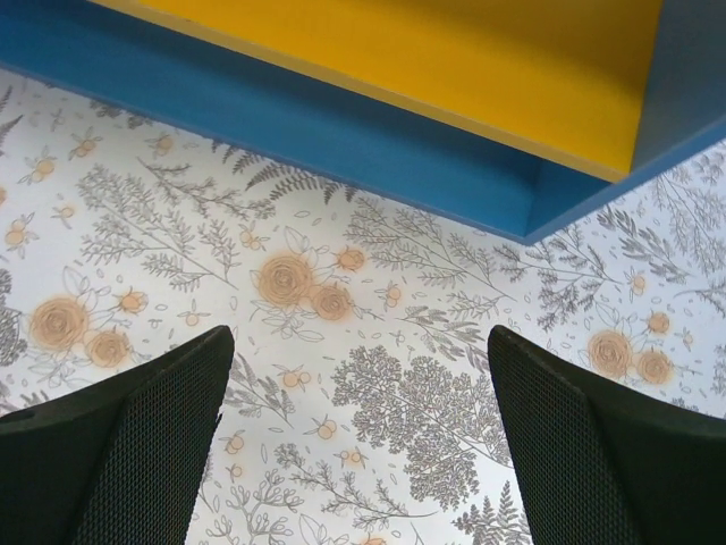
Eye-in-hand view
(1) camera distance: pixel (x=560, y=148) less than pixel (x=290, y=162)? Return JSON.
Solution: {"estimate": true}
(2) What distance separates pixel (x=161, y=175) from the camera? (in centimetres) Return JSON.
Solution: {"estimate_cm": 36.4}
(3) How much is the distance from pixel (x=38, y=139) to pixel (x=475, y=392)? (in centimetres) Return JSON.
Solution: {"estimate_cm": 41.0}
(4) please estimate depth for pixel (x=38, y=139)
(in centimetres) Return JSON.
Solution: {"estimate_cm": 35.8}
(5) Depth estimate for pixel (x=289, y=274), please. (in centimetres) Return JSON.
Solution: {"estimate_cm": 36.0}
